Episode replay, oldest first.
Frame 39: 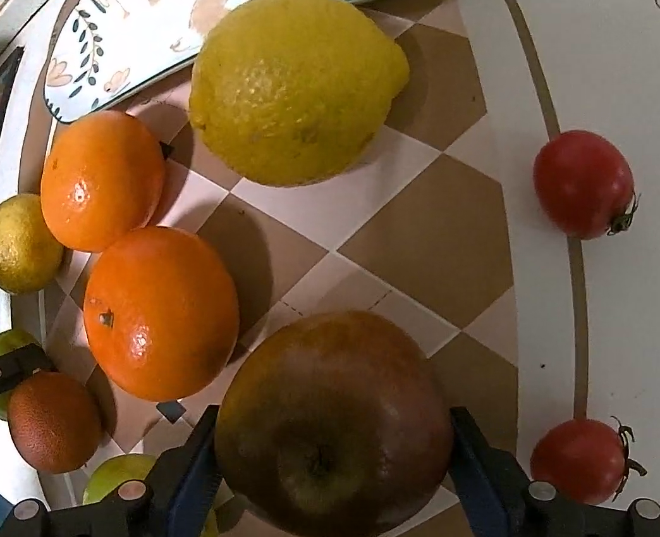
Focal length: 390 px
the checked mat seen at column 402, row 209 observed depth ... 127 mm.
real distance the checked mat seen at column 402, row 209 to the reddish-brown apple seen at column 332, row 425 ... 78 mm.
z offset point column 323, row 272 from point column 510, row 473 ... 64 mm.
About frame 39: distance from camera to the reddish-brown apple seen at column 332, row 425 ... 73 mm.
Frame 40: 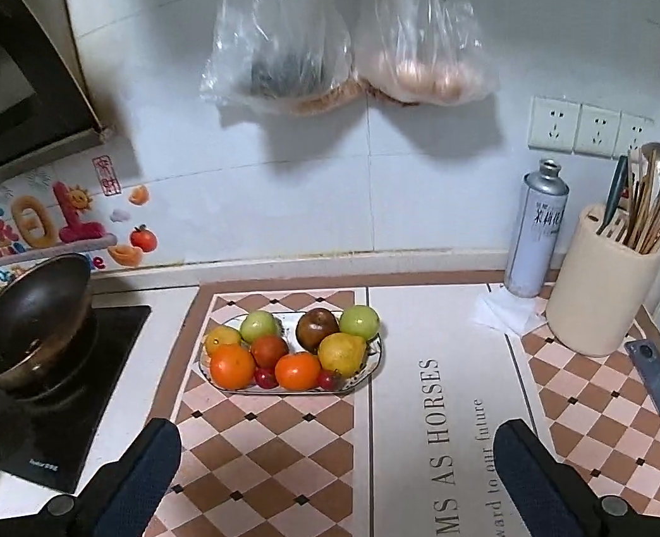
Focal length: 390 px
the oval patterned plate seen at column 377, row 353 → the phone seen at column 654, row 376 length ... 468 mm.
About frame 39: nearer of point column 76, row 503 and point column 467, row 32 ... Point column 467, row 32.
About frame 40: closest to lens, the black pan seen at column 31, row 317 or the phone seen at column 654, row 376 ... The phone.
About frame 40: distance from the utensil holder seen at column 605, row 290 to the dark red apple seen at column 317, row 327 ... 420 mm.
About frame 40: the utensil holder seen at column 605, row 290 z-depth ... 448 mm.
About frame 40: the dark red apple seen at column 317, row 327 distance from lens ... 548 mm.
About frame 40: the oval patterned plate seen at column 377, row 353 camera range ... 543 mm.
